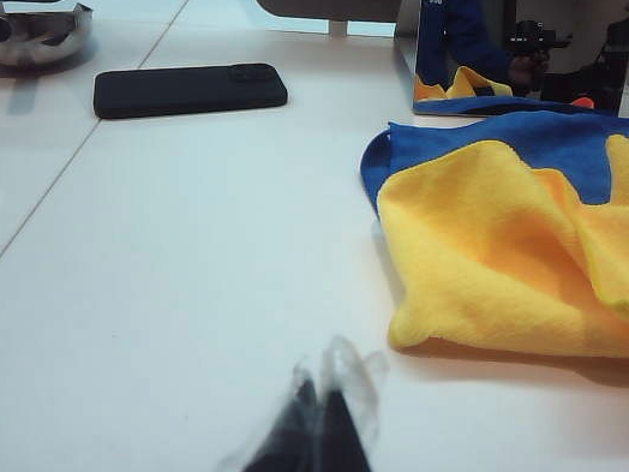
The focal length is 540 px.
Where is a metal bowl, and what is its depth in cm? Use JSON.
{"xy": [13, 40], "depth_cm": 48.7}
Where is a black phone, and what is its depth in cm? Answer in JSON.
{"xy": [191, 89], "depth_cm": 48.5}
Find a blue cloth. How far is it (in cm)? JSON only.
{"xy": [549, 139], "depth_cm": 45.0}
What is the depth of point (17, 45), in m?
0.488
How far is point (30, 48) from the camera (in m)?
0.494
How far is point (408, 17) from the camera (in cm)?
62.8
